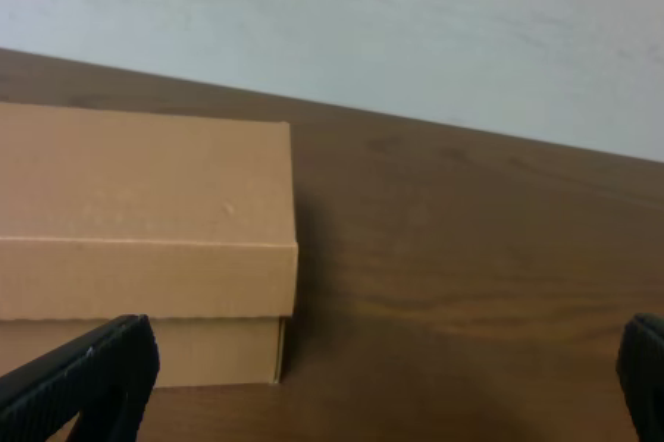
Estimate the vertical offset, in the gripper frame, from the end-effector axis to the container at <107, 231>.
3 cm down
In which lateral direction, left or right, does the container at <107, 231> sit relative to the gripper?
left
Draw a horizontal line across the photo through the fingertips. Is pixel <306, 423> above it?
no
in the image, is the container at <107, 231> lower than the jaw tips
no
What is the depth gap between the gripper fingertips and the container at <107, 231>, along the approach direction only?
10 cm
